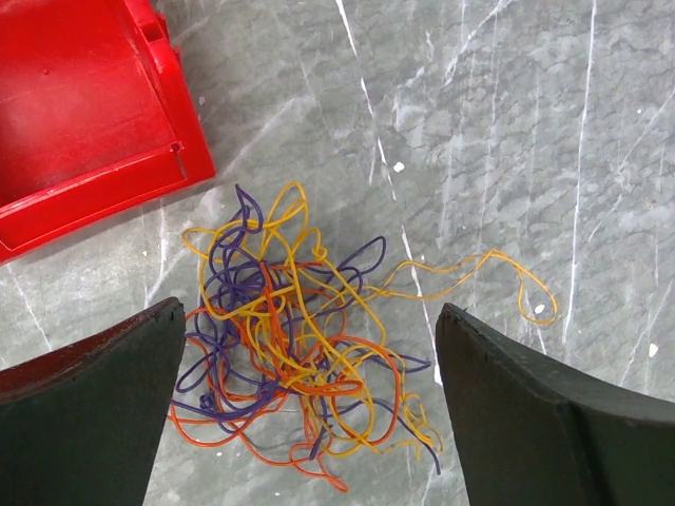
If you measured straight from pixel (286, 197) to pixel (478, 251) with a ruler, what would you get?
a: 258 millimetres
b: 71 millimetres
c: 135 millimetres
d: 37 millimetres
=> c
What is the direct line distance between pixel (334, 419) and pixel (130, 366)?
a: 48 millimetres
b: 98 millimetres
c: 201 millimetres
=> c
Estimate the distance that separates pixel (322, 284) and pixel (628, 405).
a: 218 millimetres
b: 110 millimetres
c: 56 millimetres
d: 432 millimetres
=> a
